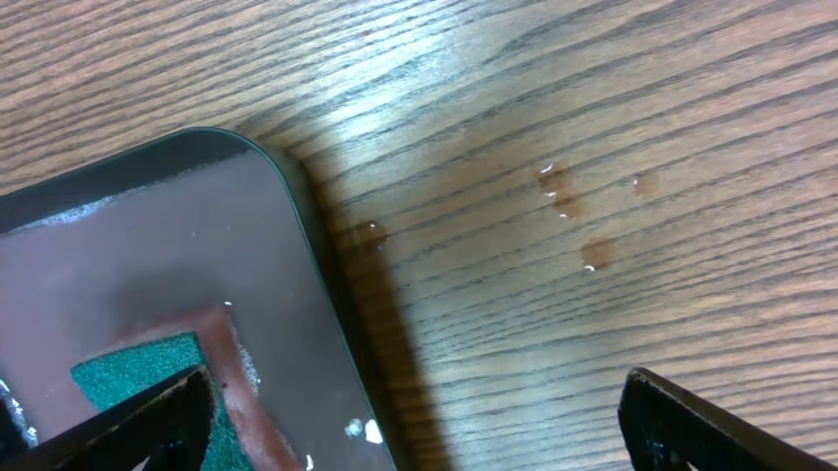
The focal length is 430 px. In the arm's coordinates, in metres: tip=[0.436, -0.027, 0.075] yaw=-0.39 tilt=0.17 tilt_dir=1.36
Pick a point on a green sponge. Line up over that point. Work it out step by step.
Green sponge: pixel (121, 373)
Where the gripper would land: (422, 269)
Offset right in the picture ≈ -0.130 m
Offset up in the picture ≈ -0.048 m
Picture right, in the arm's axes = (cos(yaw), sin(yaw)) = (cos(-0.39), sin(-0.39)) = (0.925, -0.380)
Picture up, in the arm's axes = (-sin(yaw), cos(yaw)) = (0.380, 0.925)
Move = offset right × picture right + offset up × picture up = -0.130 × (0.925, -0.380) + (-0.048) × (0.380, 0.925) = (-0.138, 0.005) m
New position = tip + move = (0.436, -0.027) + (-0.138, 0.005) = (0.298, -0.022) m
Length of the move = √((-0.138)² + 0.005²) = 0.138 m
Already lined up (within 0.02 m)? 0.138 ≥ 0.02, so no
